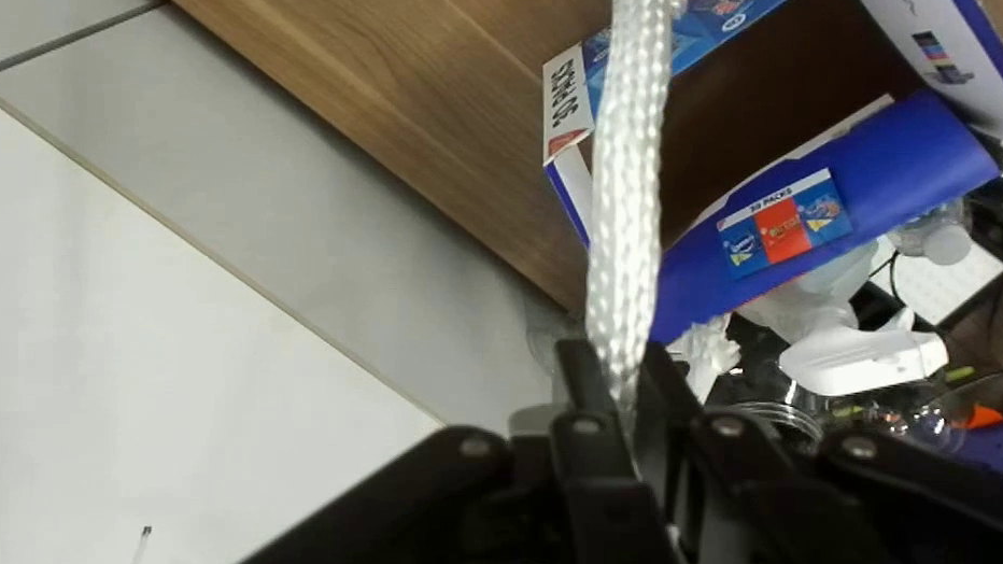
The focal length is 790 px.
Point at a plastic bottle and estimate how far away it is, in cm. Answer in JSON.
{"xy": [932, 237], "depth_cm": 52.2}
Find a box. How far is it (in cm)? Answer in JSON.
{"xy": [841, 57], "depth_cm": 65.4}
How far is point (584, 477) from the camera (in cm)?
10.7
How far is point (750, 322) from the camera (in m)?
0.69
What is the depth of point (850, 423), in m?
0.76
